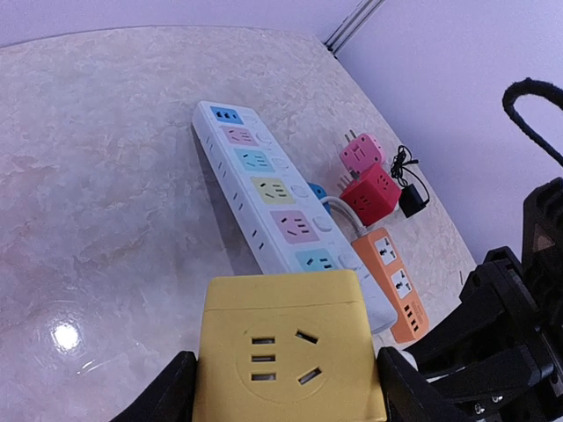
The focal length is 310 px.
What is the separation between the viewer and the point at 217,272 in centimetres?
29.5

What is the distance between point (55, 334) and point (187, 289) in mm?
128

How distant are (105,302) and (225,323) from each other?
0.607ft

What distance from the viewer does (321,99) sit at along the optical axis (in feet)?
1.786

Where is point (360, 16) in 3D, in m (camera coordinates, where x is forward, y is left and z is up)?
(0.661, -0.196, 0.492)

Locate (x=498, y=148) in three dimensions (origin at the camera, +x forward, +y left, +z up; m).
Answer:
(0.553, -0.469, 0.138)

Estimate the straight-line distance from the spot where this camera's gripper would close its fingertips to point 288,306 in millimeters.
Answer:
20

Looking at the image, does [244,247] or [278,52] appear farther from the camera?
[278,52]

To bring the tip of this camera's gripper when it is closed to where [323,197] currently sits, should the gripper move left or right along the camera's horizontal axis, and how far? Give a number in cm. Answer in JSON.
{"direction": "right", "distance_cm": 5.1}

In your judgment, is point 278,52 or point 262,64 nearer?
point 262,64

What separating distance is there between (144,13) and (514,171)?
2.496 ft

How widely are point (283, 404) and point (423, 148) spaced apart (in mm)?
725

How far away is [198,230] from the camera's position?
0.998 feet

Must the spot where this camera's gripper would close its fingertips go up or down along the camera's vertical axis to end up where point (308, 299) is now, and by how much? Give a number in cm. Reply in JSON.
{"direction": "up", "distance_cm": 2.1}

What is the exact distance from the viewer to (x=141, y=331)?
0.758 ft

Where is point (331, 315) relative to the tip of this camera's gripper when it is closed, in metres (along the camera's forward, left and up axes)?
(0.005, -0.015, 0.016)

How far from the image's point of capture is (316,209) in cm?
28.1

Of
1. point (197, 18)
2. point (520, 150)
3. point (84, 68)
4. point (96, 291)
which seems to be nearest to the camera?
point (96, 291)

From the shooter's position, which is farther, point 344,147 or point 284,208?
point 344,147

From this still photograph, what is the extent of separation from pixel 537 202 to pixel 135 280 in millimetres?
279

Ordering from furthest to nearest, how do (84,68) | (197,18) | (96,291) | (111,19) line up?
(197,18) > (111,19) > (84,68) > (96,291)

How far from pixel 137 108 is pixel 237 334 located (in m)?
0.322

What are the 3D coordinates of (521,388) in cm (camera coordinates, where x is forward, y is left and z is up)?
(8.8, -10.0, -7.4)

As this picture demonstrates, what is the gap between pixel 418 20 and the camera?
0.584 meters

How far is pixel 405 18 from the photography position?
0.602 metres

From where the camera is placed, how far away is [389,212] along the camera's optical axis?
403 millimetres

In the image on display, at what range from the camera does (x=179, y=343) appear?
244 millimetres
